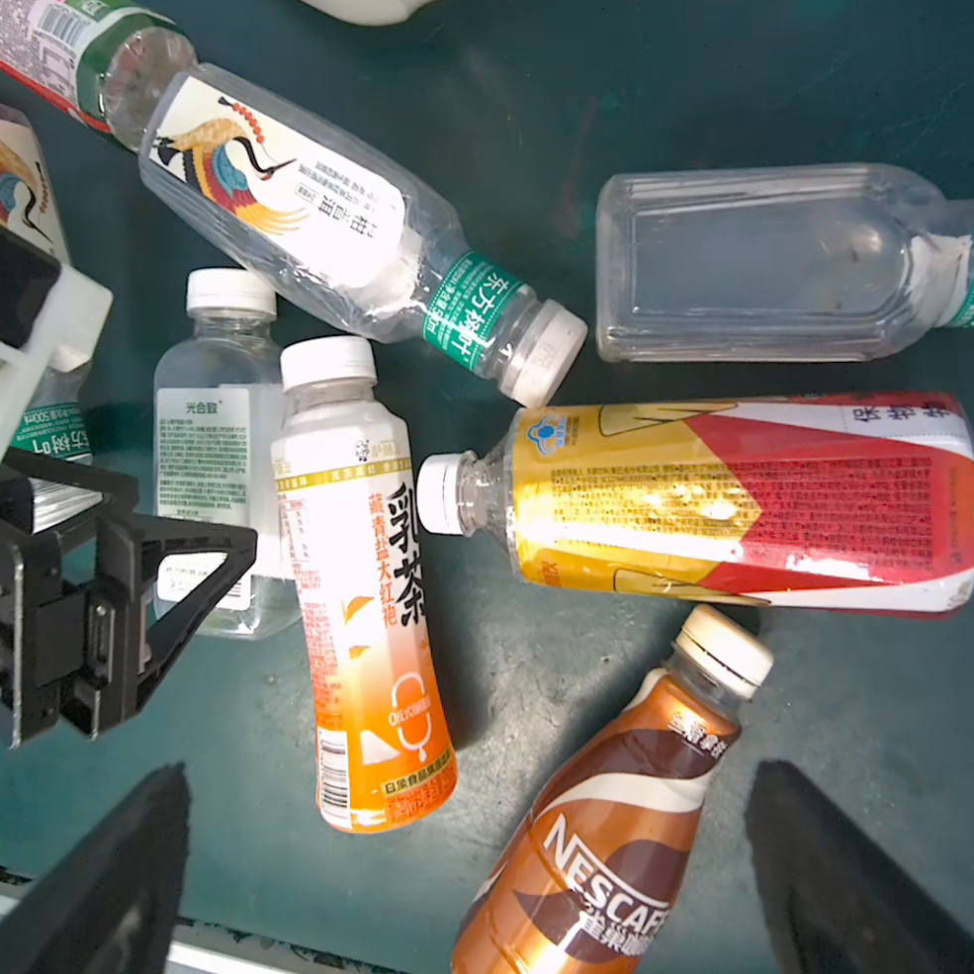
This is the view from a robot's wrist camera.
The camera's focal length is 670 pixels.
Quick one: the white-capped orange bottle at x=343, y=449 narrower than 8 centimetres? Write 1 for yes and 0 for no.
1
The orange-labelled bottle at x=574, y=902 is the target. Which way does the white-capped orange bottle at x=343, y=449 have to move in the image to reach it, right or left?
right
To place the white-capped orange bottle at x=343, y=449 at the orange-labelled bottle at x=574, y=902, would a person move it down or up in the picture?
down
